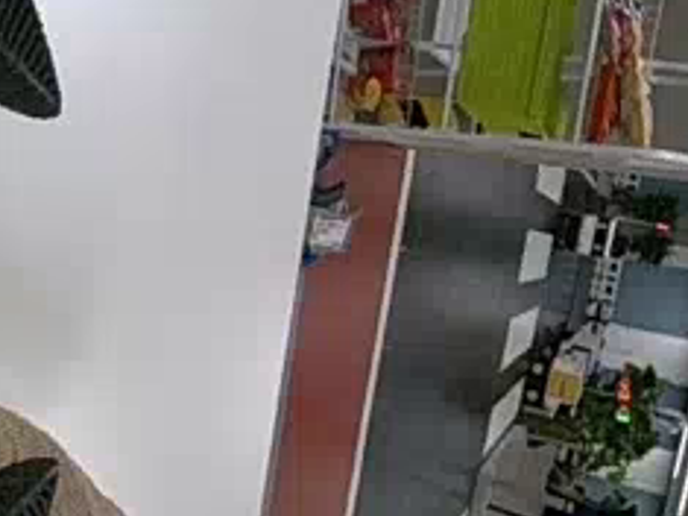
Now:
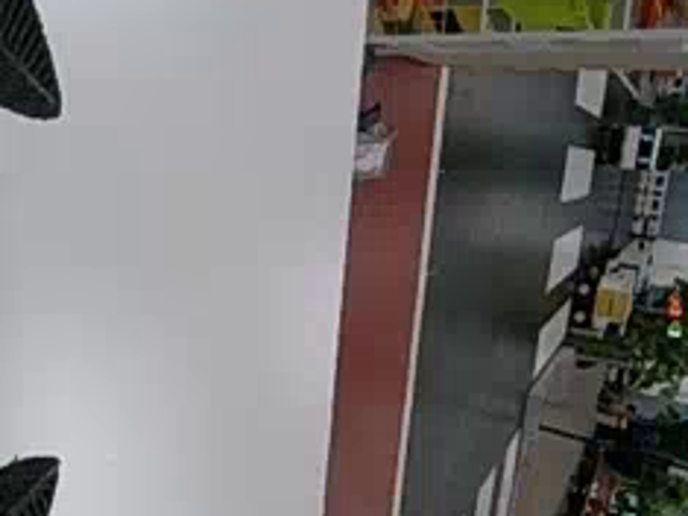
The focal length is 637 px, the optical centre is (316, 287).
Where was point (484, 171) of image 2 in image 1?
[444, 251]
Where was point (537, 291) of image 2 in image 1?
[490, 369]
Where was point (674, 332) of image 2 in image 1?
[622, 417]
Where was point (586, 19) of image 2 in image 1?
[541, 128]
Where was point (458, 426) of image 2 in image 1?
[405, 502]
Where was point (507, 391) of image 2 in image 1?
[457, 468]
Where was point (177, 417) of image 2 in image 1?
out of view
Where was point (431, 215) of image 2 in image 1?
[390, 290]
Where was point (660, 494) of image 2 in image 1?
out of view
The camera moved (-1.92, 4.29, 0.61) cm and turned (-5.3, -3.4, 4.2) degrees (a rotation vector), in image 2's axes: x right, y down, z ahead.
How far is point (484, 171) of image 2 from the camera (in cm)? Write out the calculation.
Match in image 1: (444, 251)
Lens distortion: small
Corrected for the turn = (444, 251) rotated by (5.3, 3.4, -4.2) degrees = (480, 180)
Disparity in y = 180 - 171 = 9 px, too small to triangulate
Depth by eye: about 383.6 cm
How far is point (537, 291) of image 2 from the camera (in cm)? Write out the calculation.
Match in image 1: (490, 369)
Lens distortion: small
Corrected for the turn = (490, 369) rotated by (5.3, 3.4, -4.2) degrees = (533, 296)
Disparity in y = 296 - 291 = 5 px, too small to triangulate
Depth by eye: about 583.8 cm
